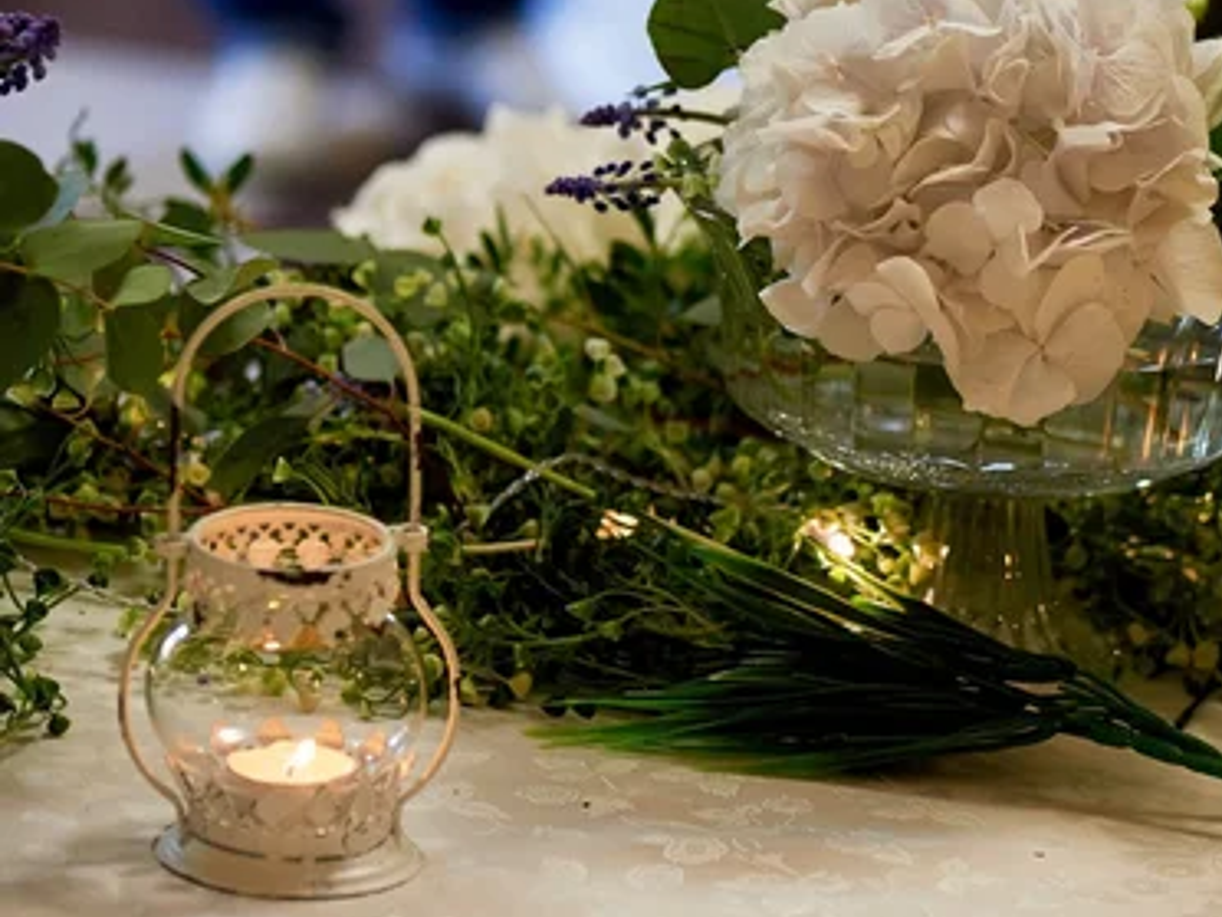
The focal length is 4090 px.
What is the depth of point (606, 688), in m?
1.389
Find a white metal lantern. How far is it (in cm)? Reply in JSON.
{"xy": [290, 675], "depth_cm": 122.9}
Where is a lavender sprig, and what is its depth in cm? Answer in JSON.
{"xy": [615, 185], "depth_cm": 140.0}
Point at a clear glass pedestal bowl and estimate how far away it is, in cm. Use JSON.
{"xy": [1003, 458], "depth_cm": 137.9}
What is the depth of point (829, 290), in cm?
129.4
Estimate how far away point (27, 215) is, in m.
1.272
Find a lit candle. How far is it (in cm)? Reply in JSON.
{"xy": [290, 764], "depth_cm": 123.5}
